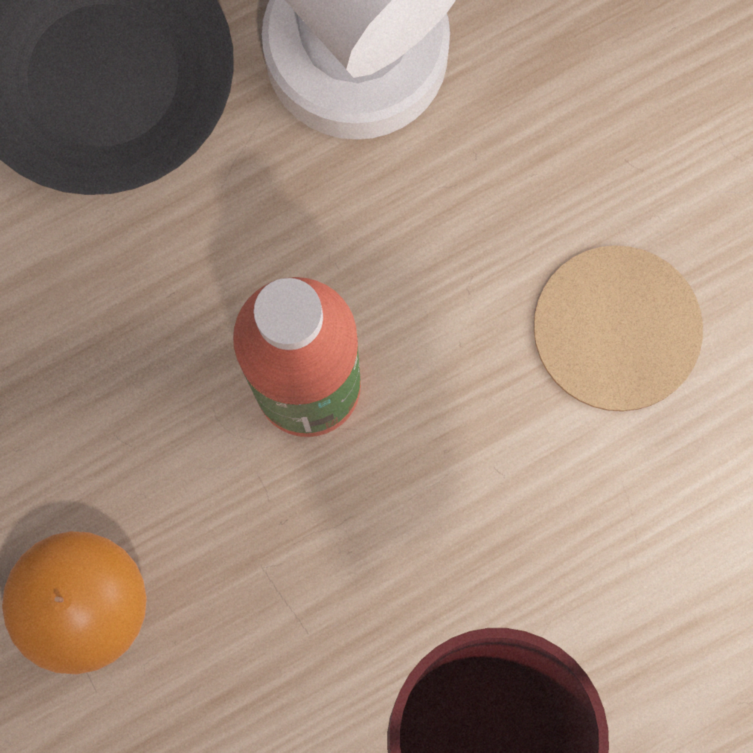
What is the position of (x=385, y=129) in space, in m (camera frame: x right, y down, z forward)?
(0.005, -0.141, 0.868)

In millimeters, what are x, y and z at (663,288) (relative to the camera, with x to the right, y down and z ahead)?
(163, -50, 860)

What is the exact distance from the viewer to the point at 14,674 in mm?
826

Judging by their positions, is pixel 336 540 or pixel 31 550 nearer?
pixel 31 550

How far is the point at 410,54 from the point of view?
0.854m

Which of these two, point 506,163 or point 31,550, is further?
point 506,163

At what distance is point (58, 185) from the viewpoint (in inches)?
33.69

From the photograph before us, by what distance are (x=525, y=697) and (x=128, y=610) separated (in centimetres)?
28.8

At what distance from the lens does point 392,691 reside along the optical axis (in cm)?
82.4

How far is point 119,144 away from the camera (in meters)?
0.877

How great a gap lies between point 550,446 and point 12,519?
0.989ft

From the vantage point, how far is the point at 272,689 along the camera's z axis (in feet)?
2.704

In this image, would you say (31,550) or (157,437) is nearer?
(31,550)

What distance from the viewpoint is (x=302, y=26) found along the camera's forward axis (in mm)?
822

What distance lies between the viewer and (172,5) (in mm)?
885

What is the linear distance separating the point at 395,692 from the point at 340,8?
362 millimetres

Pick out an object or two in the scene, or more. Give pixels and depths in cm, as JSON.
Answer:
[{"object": "bottle", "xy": [300, 355], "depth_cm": 69.6}]

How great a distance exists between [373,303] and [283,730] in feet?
0.791
